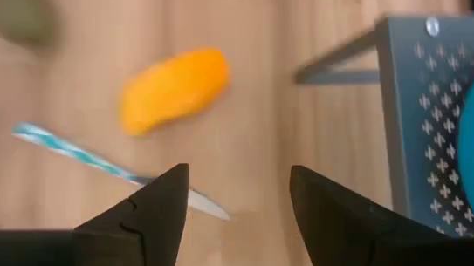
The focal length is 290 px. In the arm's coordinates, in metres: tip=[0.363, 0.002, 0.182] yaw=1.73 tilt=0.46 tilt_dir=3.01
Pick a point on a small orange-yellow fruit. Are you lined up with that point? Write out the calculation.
Small orange-yellow fruit: pixel (179, 85)
Where the gripper would land: (202, 158)
Gap right in the image ≈ -0.026 m
Gap up in the image ≈ 0.069 m
Image right, in the arm's axes = (cos(yaw), sin(yaw)) = (cos(1.73), sin(1.73)) = (-0.159, 0.987)
Image up, in the arm's axes = (-sin(yaw), cos(yaw)) = (-0.987, -0.159)
Move = gap right × image right + gap up × image up = -0.026 × (-0.159, 0.987) + 0.069 × (-0.987, -0.159) = (-0.064, -0.037) m
Target = tip + move = (0.363, 0.002) + (-0.064, -0.037) = (0.299, -0.035) m
Distance to move = √((-0.064)² + (-0.037)²) = 0.074 m
Lined up (within 0.02 m)? 0.074 ≥ 0.02, so no
